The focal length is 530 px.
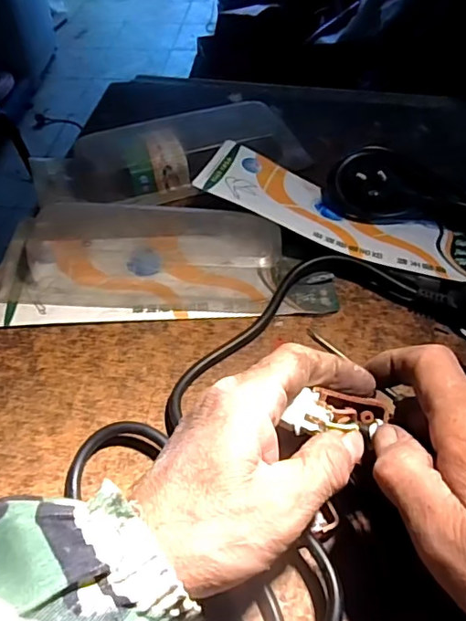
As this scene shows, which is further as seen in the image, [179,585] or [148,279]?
[148,279]

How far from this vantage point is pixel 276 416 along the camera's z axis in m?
0.231

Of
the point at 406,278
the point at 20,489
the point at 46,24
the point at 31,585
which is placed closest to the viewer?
the point at 31,585

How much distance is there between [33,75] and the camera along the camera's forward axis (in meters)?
2.242

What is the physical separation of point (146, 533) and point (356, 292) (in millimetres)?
253

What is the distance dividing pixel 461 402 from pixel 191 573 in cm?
13.3

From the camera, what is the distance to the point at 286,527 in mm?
205

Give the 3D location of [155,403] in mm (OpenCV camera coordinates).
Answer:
(-49, 59, 336)

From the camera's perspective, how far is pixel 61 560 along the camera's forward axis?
0.605ft

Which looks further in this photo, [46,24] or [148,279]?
[46,24]

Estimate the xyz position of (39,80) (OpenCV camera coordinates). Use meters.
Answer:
(-0.841, -0.999, 2.305)

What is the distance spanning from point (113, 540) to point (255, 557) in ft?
0.180

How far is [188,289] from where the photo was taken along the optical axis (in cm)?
39.1

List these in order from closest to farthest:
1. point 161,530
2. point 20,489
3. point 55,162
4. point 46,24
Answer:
point 161,530 < point 20,489 < point 55,162 < point 46,24

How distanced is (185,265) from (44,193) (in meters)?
0.150

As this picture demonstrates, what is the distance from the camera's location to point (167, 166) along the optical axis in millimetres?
452

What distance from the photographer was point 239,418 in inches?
8.65

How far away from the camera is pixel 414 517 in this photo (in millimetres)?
213

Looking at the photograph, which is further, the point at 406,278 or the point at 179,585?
the point at 406,278

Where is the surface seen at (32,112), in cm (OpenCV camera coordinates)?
(-82.8, -81.5, 218.3)

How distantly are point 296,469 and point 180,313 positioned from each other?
0.601ft

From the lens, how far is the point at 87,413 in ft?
1.083

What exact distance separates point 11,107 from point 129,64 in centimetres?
64.6
